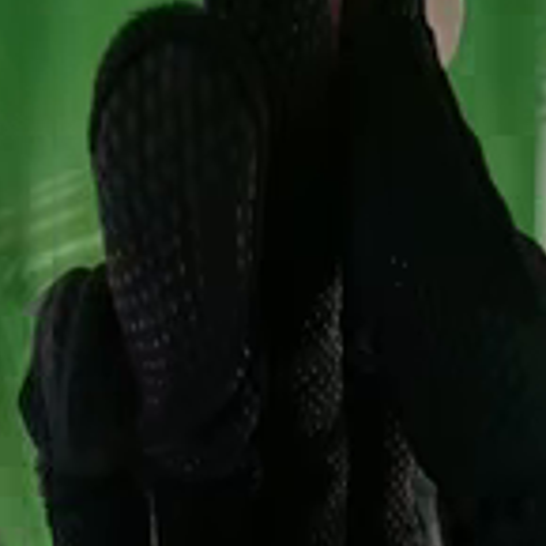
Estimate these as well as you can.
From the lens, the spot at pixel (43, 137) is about 1.098 m away.
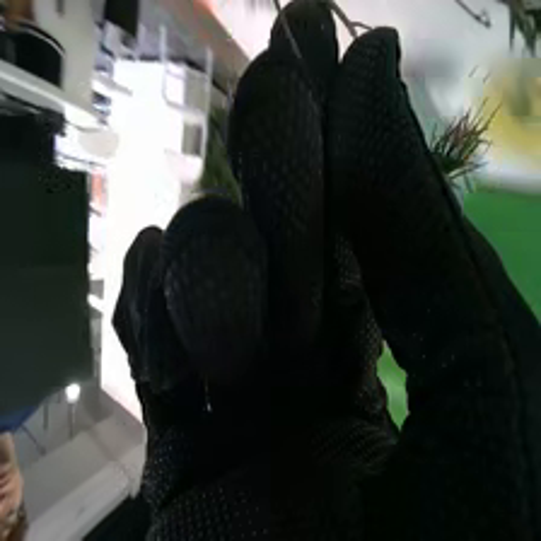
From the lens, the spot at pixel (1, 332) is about 0.673 m away.
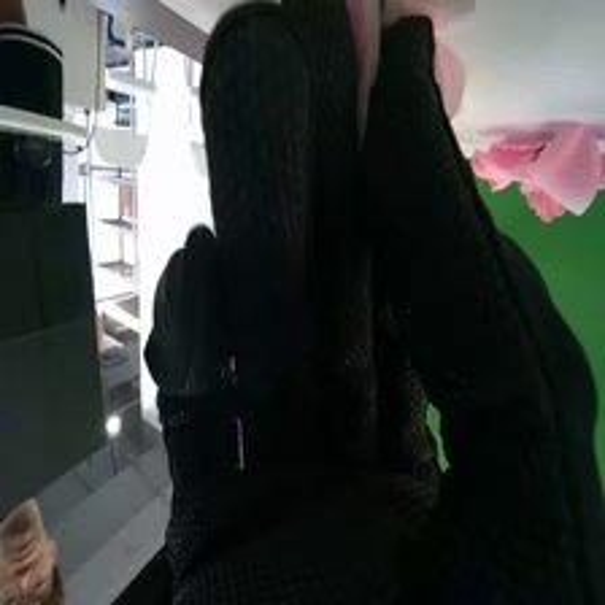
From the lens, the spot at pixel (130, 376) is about 3.791 m away.
